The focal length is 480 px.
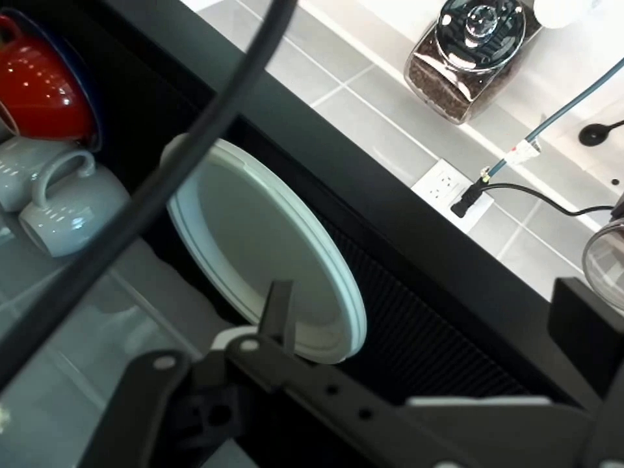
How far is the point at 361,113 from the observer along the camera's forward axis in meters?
0.852

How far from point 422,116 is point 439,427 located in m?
0.848

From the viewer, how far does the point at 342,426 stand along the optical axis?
0.081 meters

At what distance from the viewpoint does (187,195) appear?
41.2cm

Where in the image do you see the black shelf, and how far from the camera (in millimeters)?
(437, 260), 300 millimeters

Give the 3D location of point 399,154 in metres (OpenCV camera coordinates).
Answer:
(0.152, -0.138, 0.819)

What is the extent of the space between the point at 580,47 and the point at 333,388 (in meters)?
0.865

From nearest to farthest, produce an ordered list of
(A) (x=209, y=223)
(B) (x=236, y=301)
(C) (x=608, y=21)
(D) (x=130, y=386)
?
(D) (x=130, y=386)
(A) (x=209, y=223)
(B) (x=236, y=301)
(C) (x=608, y=21)

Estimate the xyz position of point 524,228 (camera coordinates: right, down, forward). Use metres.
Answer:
(0.357, -0.009, 0.783)

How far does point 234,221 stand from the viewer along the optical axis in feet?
1.292

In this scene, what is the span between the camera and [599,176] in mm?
855

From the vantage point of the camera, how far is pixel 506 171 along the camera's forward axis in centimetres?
82.5

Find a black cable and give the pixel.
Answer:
(93, 251)

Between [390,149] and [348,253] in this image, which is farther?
[390,149]

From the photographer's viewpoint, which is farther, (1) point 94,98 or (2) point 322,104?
(2) point 322,104

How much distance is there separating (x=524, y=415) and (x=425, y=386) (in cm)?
29.5

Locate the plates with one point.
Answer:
(268,240)

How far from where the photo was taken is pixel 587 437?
74mm

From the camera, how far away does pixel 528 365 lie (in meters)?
0.278

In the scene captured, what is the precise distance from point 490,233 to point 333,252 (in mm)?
534
